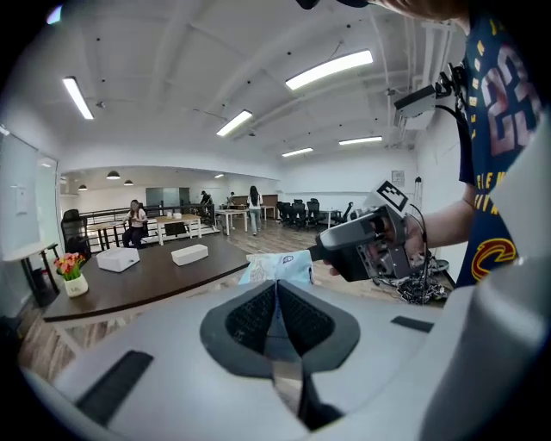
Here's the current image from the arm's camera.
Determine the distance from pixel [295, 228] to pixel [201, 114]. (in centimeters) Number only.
479
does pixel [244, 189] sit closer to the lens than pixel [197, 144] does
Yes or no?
No.
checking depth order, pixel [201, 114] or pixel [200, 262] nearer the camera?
pixel [200, 262]
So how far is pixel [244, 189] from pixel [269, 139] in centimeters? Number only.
303
